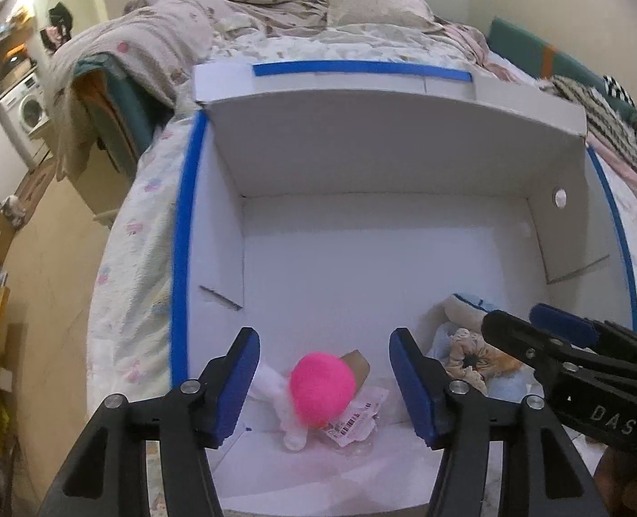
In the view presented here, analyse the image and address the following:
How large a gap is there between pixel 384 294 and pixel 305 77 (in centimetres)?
30.9

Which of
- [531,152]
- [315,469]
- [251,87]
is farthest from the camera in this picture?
[251,87]

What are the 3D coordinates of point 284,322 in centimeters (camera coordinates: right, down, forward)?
(-2.8, 5.4, 22.8)

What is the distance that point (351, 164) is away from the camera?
0.726 feet

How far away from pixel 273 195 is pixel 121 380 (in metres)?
0.24

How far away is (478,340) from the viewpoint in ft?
0.57

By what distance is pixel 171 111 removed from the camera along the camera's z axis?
1.397ft

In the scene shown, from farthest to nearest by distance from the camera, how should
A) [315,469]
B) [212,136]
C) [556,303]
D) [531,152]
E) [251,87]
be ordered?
[251,87] > [556,303] > [531,152] > [212,136] > [315,469]

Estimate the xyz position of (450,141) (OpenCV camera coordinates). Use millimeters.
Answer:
(104, -93, 188)

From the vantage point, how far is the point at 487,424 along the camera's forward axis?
54 millimetres

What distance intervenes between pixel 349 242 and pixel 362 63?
280 millimetres

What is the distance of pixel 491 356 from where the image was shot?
16.5cm

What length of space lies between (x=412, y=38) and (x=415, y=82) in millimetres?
645

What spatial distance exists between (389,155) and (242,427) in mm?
257

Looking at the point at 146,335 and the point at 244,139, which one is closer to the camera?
the point at 244,139

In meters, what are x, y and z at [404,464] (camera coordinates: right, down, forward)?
(0.051, 0.125, 0.129)

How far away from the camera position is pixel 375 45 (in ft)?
2.06

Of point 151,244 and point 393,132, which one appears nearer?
point 393,132

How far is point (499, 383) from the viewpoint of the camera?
15.1 cm

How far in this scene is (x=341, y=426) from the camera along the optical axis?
6.80 inches

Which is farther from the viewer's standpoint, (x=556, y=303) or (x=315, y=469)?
(x=556, y=303)

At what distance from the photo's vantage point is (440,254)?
0.803 ft

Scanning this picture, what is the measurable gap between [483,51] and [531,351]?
3.841ft
